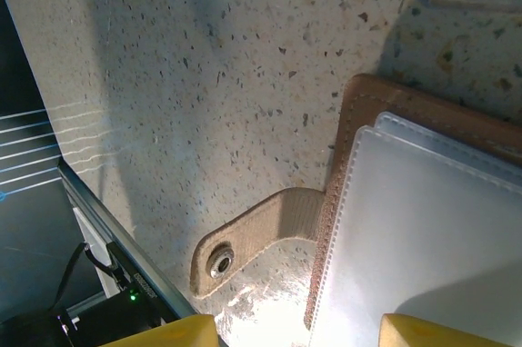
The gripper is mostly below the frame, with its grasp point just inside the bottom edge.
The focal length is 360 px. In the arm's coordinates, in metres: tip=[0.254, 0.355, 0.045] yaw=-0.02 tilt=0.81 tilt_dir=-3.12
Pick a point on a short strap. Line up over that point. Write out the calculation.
Short strap: pixel (274, 224)
Going straight down, the gripper lands at: (357, 286)
Gap right in the image: about -0.029 m
Gap up in the image: about 0.013 m
Image right, in the arm's axes = (cos(yaw), sin(yaw)) = (cos(-0.02), sin(-0.02)) = (1.000, -0.020)
Image up, in the arm's axes = (-sin(yaw), cos(yaw)) = (0.020, 1.000)
Move = gap right * image right + gap up * image up = -0.029 * (1.000, -0.020) + 0.013 * (0.020, 1.000) = (-0.029, 0.014) m
Target = tip + move = (0.254, 0.355) + (-0.029, 0.014) = (0.225, 0.369) m
Distance to move = sqrt((-0.029)^2 + 0.014^2) = 0.032 m
Lined up before the move (within 0.02 m)? 0.032 >= 0.02, so no
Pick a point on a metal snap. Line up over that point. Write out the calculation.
Metal snap: pixel (219, 262)
Going straight down, the gripper lands at: (357, 286)
Gap right in the image: about -0.026 m
Gap up in the image: about 0.011 m
Image right, in the arm's axes = (cos(yaw), sin(yaw)) = (cos(-0.02), sin(-0.02)) = (1.000, -0.020)
Image up, in the arm's axes = (-sin(yaw), cos(yaw)) = (0.020, 1.000)
Move = gap right * image right + gap up * image up = -0.026 * (1.000, -0.020) + 0.011 * (0.020, 1.000) = (-0.026, 0.012) m
Target = tip + move = (0.254, 0.355) + (-0.026, 0.012) = (0.228, 0.367) m
Distance to move = sqrt((-0.026)^2 + 0.012^2) = 0.029 m
Lined up before the move (within 0.02 m)? 0.029 >= 0.02, so no
